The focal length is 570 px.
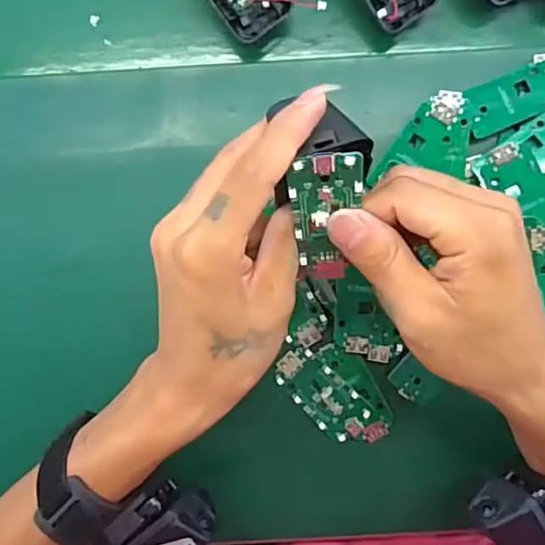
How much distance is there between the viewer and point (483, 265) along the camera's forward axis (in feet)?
0.760

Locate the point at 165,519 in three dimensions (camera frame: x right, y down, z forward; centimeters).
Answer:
(-5.5, 12.8, 29.7)

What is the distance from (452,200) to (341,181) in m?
0.046

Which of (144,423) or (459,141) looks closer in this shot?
(144,423)

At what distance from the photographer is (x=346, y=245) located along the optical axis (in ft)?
0.820

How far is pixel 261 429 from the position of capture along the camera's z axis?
0.356 metres

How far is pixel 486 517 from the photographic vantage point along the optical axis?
11.39 inches

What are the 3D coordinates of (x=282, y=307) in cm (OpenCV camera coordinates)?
(0.4, 1.6, 26.3)

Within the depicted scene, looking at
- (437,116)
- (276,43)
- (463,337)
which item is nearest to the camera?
(463,337)

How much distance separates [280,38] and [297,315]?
18.5cm

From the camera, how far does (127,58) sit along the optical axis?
1.209 feet

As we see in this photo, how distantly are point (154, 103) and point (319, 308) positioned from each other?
16.4cm

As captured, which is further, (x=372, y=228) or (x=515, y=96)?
(x=515, y=96)

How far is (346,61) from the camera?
1.164 feet

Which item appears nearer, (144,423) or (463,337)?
(463,337)

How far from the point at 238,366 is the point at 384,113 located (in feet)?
0.619

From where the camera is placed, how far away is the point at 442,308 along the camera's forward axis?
241mm

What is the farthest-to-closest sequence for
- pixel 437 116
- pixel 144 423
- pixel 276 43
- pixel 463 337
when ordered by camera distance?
pixel 276 43 > pixel 437 116 > pixel 144 423 > pixel 463 337

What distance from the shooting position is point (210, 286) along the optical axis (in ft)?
0.785

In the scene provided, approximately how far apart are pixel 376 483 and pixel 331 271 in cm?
16.0

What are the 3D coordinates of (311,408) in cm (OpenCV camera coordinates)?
(2.4, 8.4, 35.3)

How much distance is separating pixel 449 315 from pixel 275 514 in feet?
0.619

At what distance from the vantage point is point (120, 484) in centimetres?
28.2
